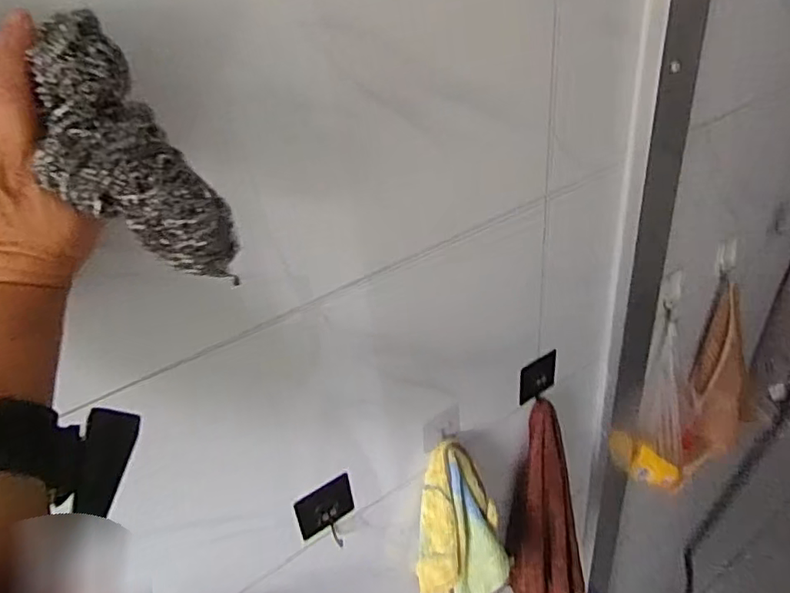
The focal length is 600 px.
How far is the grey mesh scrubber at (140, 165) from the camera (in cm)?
31.0
